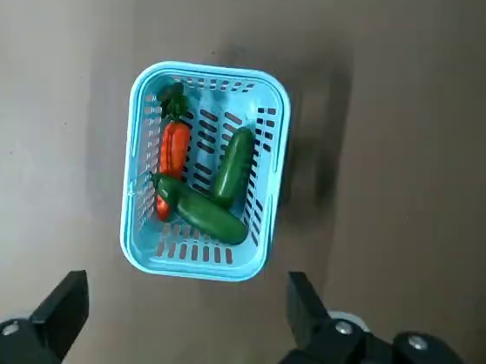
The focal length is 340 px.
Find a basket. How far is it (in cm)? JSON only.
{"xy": [229, 98], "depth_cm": 56.2}
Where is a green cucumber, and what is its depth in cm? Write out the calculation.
Pixel: (231, 178)
Opposite edges: (222, 207), (248, 129)
Size in pixels = √((248 − 222)² + (207 − 129)²) = 82 px
Real size ≈ 13.2 cm
Distance from the camera = focal length × real size / size in pixels = 340 × 13.2 / 82 = 54.7 cm
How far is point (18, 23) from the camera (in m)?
0.544
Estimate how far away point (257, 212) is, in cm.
48.9
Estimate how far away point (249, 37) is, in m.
0.548
